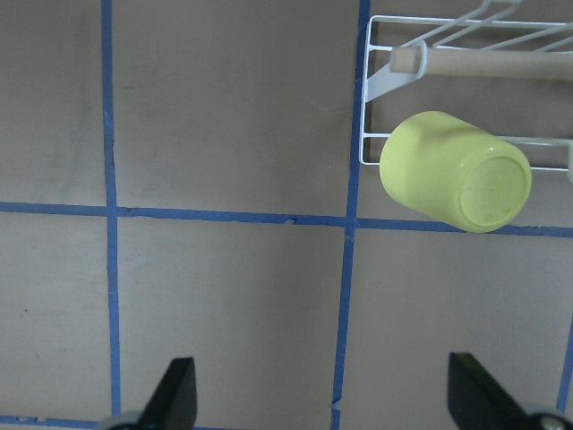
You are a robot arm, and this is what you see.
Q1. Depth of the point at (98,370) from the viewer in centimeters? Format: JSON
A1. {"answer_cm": 44.6}

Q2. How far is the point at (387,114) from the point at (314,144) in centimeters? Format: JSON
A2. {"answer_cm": 7.5}

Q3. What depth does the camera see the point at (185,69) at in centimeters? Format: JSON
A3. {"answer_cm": 39.5}

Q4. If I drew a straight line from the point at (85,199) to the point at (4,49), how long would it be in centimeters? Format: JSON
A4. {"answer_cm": 15.9}

